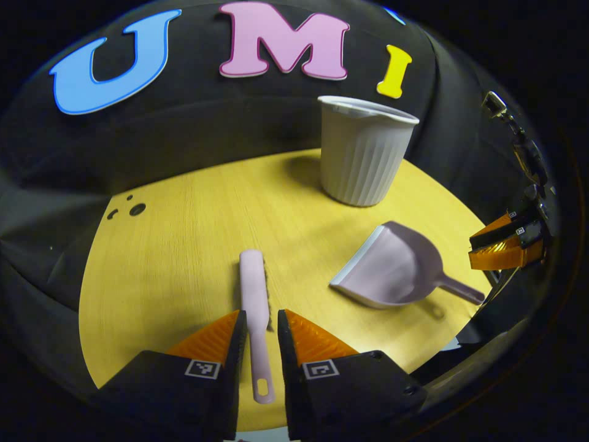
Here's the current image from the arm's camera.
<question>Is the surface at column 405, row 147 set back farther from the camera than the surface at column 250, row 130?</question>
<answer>No</answer>
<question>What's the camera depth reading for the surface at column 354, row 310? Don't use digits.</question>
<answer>Twenty-nine centimetres</answer>
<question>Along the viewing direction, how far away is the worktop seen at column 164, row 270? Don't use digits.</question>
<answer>Thirty-one centimetres</answer>
